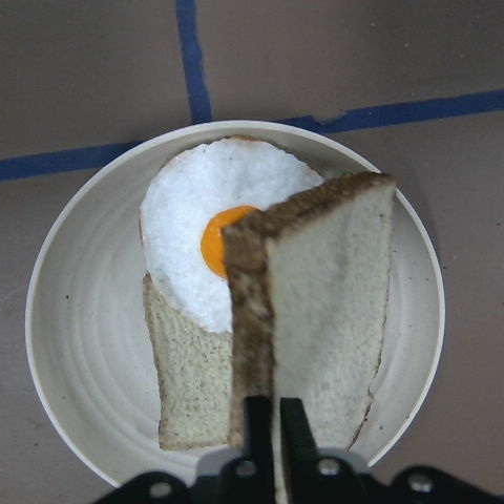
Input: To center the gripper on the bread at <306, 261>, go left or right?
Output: right
